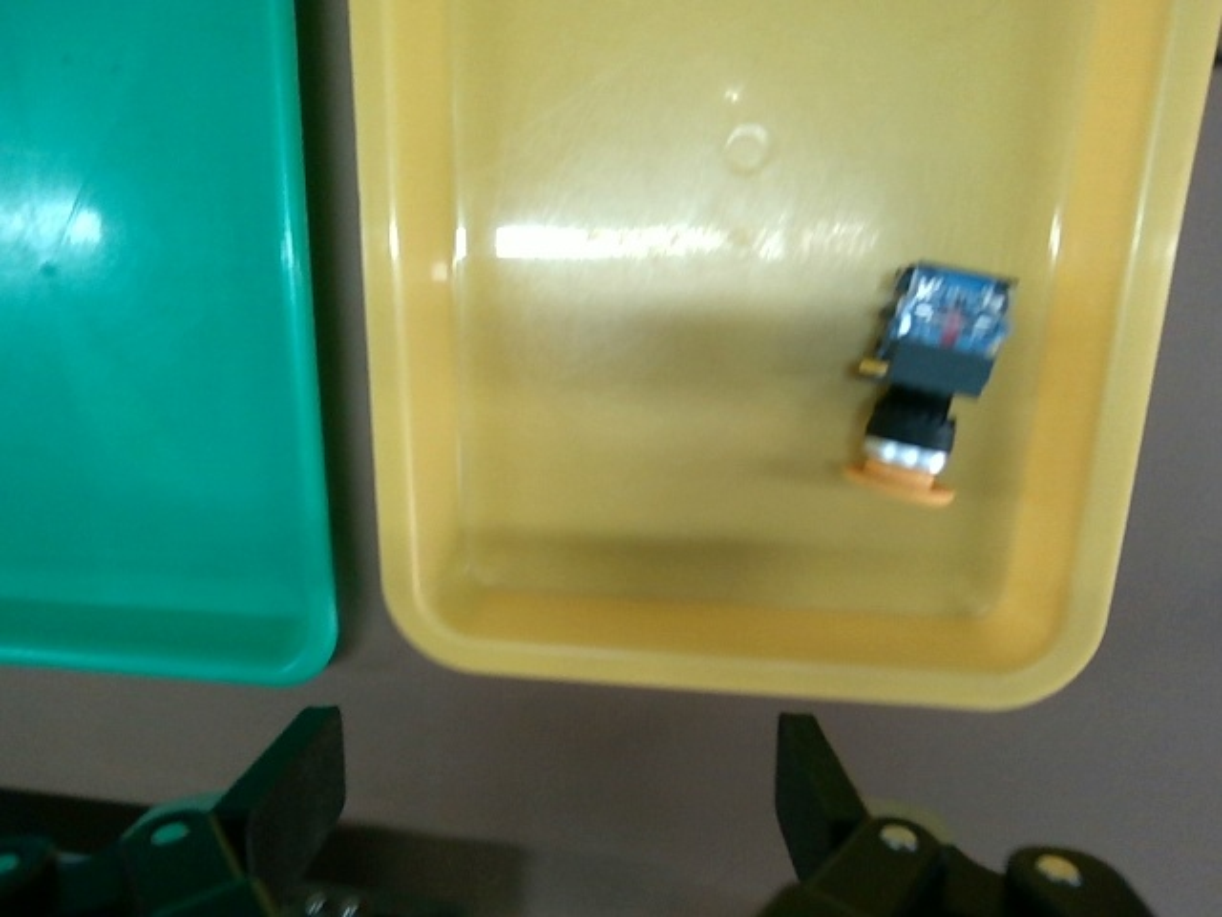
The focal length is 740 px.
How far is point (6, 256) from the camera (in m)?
0.302
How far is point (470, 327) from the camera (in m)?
0.287
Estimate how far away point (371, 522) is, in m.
0.311
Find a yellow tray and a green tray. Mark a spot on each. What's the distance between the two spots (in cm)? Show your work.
Yellow tray: at (642, 211), depth ≈ 26.9 cm
Green tray: at (167, 545), depth ≈ 32.3 cm
Difference in the image plane ≈ 24.4 cm
Depth difference = 32.3 - 26.9 = 5.4 cm
Distance = √(difference in the image plane² + depth difference²) = √(24.4² + 5.4²) = 25.0 cm
